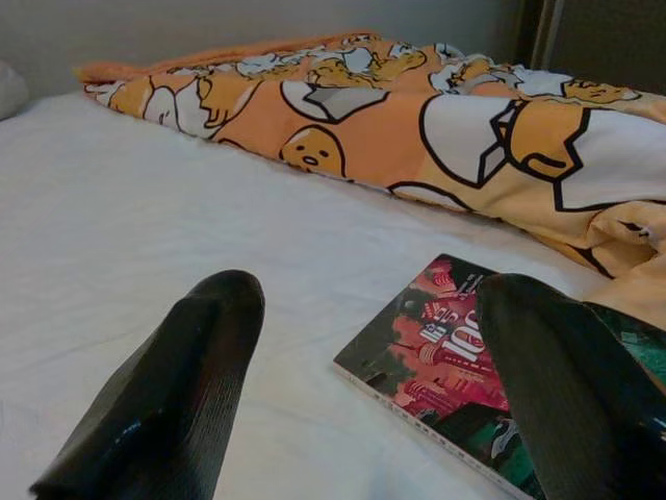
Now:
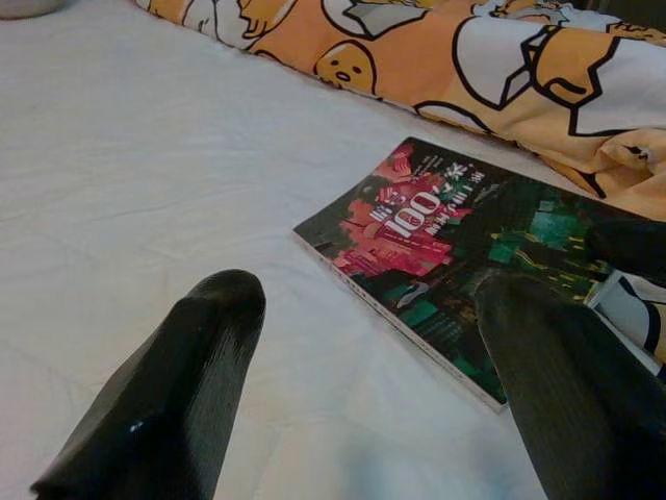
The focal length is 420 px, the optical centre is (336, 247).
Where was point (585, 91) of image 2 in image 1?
[564, 164]
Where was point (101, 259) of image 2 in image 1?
[45, 417]
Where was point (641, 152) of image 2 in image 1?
[641, 230]
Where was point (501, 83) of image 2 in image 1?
[476, 161]
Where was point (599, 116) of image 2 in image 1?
[584, 189]
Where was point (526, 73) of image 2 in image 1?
[500, 149]
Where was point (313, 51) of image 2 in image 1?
[277, 137]
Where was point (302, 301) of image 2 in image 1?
[288, 450]
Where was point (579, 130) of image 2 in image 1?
[565, 205]
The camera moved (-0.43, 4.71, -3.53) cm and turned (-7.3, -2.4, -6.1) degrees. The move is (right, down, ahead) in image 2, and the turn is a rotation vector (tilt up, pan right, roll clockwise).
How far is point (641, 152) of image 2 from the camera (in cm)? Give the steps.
In image 1: (641, 230)
Lens distortion: small
Without the rotation = (641, 230) rotated by (7.3, 2.4, 6.1) degrees = (675, 210)
Shift in y = 210 - 152 = 58 px
Pixels from centre = 210 - 247 = -37 px
Depth = (focal length * move down - pixels from centre * move ahead) / shift = (420 * 4.71 - (-37) * (-3.53)) / 58 = (1978.2 - 130.61) / 58 = 1847.59 / 58 = 31.9 cm
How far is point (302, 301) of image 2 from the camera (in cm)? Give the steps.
In image 1: (288, 450)
Lens distortion: small
Without the rotation = (288, 450) rotated by (7.3, 2.4, 6.1) degrees = (290, 382)
Shift in y = 382 - 301 = 81 px
Pixels from centre = 382 - 247 = 135 px
Depth = (focal length * move down - pixels from centre * move ahead) / shift = (420 * 4.71 - 135 * (-3.53)) / 81 = (1978.2 - (-476.55)) / 81 = 2454.75 / 81 = 30.3 cm
